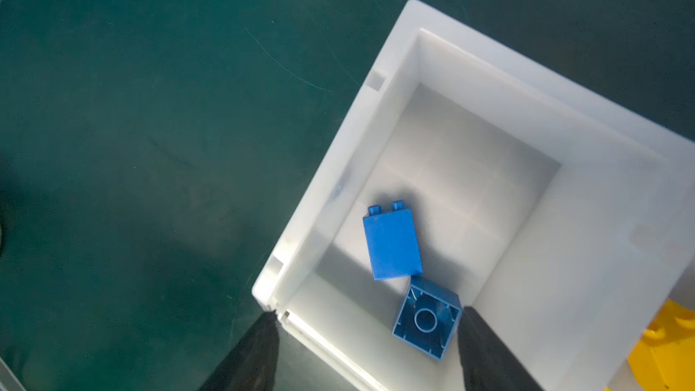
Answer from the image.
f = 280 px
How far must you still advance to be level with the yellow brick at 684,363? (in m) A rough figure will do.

Roughly 0.02 metres.

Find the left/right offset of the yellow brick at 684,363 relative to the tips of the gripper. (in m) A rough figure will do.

0.15 metres right, approximately.

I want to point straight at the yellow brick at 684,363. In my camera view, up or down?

Camera frame says down.

